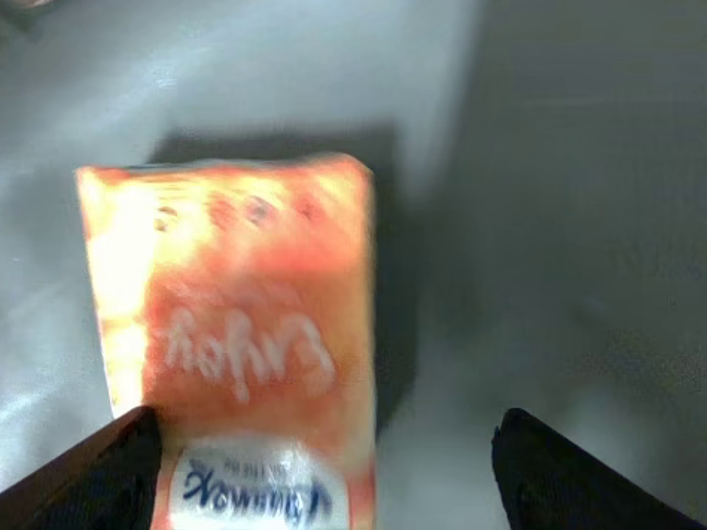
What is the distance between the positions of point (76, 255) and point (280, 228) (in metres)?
0.061

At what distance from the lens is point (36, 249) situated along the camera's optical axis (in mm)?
111

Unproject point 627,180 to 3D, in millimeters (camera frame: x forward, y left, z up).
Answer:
(118, -65, 20)

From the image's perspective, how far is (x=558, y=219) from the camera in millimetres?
118

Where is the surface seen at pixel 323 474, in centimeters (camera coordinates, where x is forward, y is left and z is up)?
(8.7, 0.6, -3.8)

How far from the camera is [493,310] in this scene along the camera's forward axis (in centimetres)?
12.0

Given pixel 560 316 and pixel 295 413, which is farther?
pixel 560 316

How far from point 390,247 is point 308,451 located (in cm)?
5.0

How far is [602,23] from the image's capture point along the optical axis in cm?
11.2

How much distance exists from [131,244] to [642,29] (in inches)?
4.72

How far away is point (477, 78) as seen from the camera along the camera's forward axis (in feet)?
0.364

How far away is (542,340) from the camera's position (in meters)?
0.122

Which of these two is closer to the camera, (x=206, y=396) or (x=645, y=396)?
(x=206, y=396)

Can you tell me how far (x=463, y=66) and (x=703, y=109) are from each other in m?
0.058

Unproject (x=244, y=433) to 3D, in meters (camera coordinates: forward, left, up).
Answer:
(0.087, 0.020, -0.031)

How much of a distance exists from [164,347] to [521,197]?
0.086m

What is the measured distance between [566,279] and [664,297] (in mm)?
25

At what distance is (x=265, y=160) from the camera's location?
0.360ft

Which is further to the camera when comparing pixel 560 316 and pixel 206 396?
pixel 560 316

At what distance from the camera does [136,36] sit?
0.334 ft

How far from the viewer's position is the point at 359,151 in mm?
111
